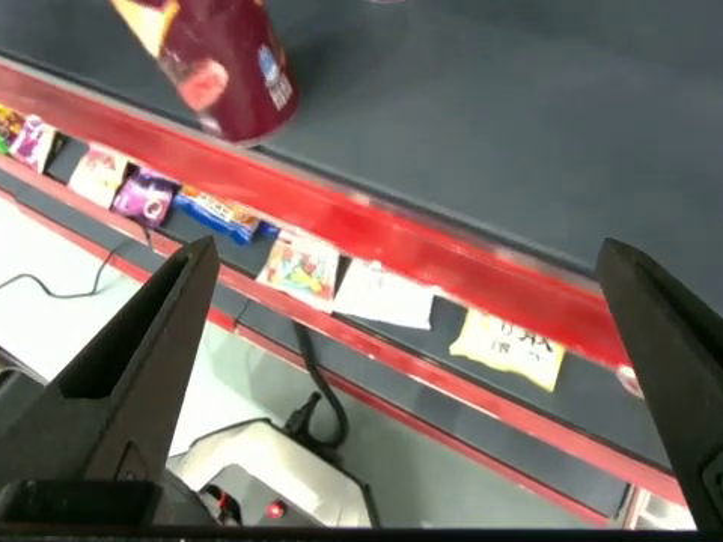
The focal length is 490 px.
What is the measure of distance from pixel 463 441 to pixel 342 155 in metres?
0.822

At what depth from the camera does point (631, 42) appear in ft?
0.884

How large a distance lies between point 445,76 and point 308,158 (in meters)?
0.092

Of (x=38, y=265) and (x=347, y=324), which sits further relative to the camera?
(x=38, y=265)

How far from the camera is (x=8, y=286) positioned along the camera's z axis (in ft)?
4.933

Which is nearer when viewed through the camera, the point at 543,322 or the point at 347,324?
the point at 543,322

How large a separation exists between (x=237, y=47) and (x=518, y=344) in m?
0.492

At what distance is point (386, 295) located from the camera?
656 millimetres

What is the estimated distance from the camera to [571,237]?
0.229 metres

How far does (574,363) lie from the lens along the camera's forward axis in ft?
1.968

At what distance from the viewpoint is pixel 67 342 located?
140.1cm

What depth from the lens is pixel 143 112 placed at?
31.5cm

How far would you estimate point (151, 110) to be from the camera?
0.318 m

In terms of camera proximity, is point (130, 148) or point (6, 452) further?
point (130, 148)

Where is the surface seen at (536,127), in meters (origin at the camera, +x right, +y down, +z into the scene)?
(0.092, -0.075, 0.257)

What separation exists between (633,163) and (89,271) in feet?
5.000

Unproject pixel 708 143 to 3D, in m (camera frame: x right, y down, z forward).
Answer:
(0.170, -0.062, 0.238)

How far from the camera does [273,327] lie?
3.643 feet

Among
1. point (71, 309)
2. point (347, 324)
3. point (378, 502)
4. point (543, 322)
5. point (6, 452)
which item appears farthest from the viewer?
point (71, 309)

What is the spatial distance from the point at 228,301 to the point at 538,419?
30.68 inches

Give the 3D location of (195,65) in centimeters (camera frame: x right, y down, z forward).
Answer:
(-7.3, -9.0, 21.4)

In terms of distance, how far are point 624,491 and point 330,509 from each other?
0.543 m

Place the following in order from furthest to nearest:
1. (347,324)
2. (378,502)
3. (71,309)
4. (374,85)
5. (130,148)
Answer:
(71,309) > (378,502) > (347,324) > (130,148) > (374,85)
